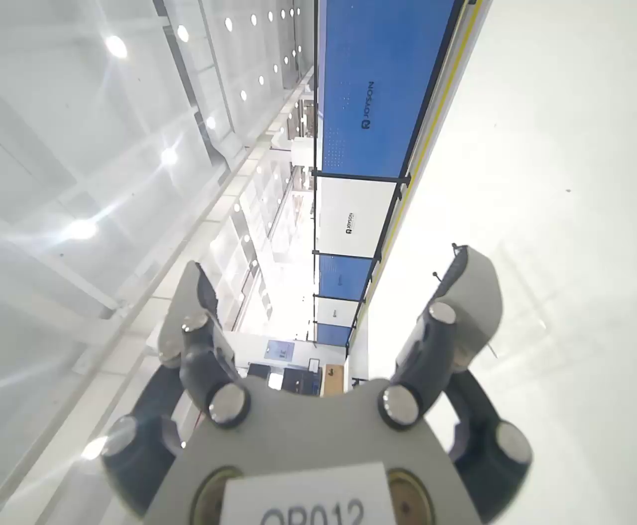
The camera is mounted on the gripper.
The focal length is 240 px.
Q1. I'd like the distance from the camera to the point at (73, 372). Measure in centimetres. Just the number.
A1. 258.6

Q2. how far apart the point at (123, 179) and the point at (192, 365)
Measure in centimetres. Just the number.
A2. 325.5

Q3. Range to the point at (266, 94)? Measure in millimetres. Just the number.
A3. 4386

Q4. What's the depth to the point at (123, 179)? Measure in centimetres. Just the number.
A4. 240.4

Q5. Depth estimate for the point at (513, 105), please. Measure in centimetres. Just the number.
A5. 23.4

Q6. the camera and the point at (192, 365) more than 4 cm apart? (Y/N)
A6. Y

